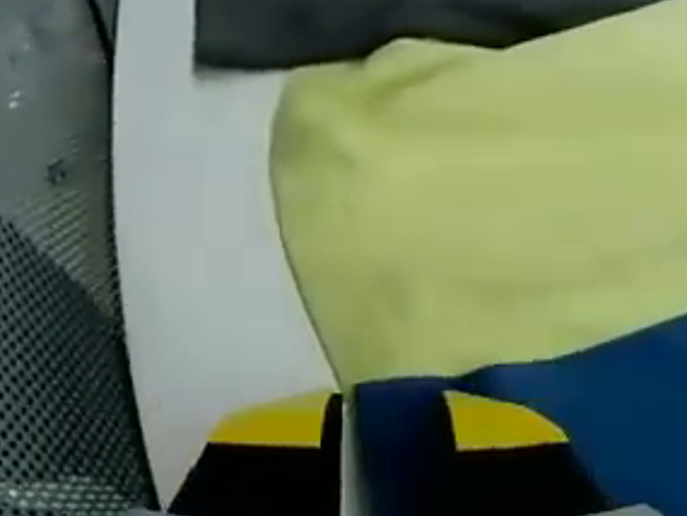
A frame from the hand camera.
**If I'm looking through this camera, how far away is the surface at column 454, row 15? Roughly is fine.**
0.19 m

**Which lies at a shorter distance from the camera: the surface at column 490, row 133 or the surface at column 324, row 358?**
the surface at column 324, row 358

**Can you tell me whether the surface at column 148, row 10 or the surface at column 664, row 273 is closer to the camera?**
the surface at column 664, row 273

**What's the depth to the surface at column 473, row 54? Roughly is fine.**
0.18 m

**distance camera the surface at column 613, row 145
Roughly is fine.**
0.16 m

